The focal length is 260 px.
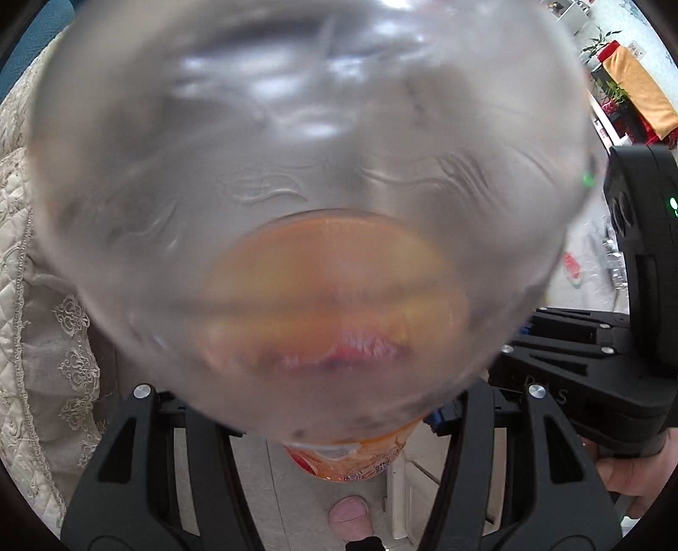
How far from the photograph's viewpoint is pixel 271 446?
457mm

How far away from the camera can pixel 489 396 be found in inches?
2.45

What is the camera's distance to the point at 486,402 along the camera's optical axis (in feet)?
0.197

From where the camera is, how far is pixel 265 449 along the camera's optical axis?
0.452 metres

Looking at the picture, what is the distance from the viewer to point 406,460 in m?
0.416

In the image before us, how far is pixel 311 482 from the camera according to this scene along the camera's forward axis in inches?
17.68

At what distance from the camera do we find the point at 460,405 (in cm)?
6.4

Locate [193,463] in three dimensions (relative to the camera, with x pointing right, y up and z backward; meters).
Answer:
(-0.034, -0.046, -0.040)

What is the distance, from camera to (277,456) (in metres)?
0.454

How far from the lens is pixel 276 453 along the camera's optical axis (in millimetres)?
456
